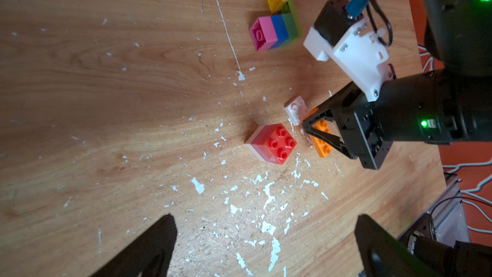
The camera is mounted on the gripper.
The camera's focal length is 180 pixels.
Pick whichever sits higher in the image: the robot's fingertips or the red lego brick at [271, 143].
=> the red lego brick at [271, 143]
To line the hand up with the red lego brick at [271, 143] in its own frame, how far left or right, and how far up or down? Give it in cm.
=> right 0.7 centimetres, then down 2.0 centimetres
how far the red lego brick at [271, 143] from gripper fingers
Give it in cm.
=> 10.2 centimetres
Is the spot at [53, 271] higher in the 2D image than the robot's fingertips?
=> no
